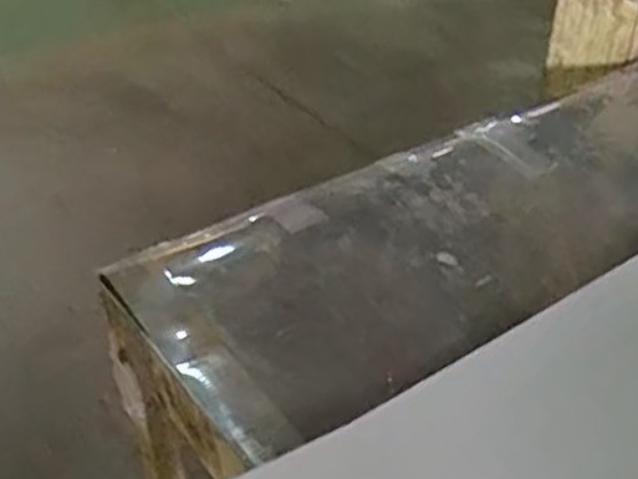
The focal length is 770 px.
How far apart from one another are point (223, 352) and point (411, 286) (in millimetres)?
199

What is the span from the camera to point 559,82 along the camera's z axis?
1.34 meters

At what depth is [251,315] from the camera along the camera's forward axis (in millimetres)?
723

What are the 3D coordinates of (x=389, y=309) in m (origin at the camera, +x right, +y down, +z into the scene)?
(0.068, 0.066, 0.732)

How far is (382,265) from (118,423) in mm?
1188

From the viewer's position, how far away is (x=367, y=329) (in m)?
0.71

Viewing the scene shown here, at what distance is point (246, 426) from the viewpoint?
0.62 meters

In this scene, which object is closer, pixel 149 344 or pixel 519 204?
pixel 149 344

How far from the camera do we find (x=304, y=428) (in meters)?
0.62

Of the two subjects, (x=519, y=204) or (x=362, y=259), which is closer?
(x=362, y=259)

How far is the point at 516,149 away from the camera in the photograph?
0.95 m

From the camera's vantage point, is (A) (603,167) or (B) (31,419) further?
(B) (31,419)

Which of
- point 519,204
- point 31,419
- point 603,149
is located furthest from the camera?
point 31,419

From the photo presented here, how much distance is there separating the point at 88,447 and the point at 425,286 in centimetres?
126.8

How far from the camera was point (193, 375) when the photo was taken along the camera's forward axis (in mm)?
658

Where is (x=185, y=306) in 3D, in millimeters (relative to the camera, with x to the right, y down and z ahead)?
(-124, 62, 717)

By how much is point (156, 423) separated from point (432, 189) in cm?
41.1

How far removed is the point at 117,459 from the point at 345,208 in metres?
1.19

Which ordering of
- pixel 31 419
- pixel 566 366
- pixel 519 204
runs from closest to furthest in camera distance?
pixel 566 366 → pixel 519 204 → pixel 31 419

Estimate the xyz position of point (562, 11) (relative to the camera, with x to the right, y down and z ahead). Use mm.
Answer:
(404, -377, 1254)

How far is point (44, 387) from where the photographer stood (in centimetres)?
169.3

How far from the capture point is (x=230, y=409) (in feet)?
2.07

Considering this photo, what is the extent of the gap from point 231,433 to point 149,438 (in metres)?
0.30
